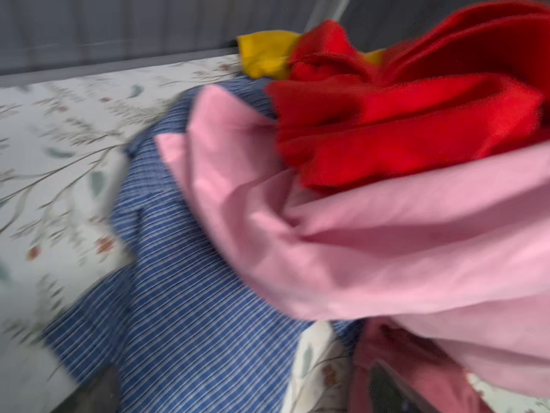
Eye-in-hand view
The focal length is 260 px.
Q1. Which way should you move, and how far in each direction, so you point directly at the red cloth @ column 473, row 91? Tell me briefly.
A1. Roughly 0.102 metres to the right and 0.087 metres up.

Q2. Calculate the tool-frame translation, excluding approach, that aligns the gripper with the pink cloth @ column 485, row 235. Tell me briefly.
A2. It's 0.105 metres to the right and 0.036 metres up.

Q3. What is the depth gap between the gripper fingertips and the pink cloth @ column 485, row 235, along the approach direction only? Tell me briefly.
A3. 0.035 metres along the approach axis.

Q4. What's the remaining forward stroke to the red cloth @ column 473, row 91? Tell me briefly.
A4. Still 0.063 metres.

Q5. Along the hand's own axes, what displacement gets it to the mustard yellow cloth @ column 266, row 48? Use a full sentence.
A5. You'd move 0.043 metres to the right, 0.141 metres up and 0.409 metres forward.

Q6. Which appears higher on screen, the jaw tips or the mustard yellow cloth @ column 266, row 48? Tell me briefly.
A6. The mustard yellow cloth @ column 266, row 48 is higher in the frame.

